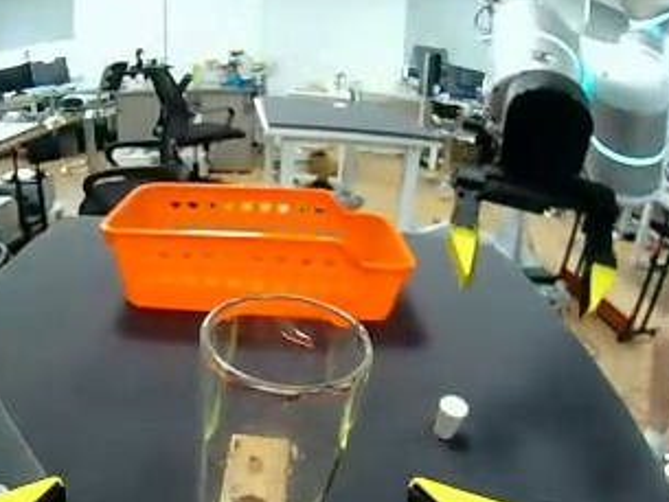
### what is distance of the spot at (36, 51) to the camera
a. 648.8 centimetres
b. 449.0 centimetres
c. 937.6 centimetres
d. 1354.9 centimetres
b

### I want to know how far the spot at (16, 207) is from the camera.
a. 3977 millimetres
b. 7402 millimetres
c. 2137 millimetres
c

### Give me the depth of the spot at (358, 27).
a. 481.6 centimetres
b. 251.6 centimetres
a

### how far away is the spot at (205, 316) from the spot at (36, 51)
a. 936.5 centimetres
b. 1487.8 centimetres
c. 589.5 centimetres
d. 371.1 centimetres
c

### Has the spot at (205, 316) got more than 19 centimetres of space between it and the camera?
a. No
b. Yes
b

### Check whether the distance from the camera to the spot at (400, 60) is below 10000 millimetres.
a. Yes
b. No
a

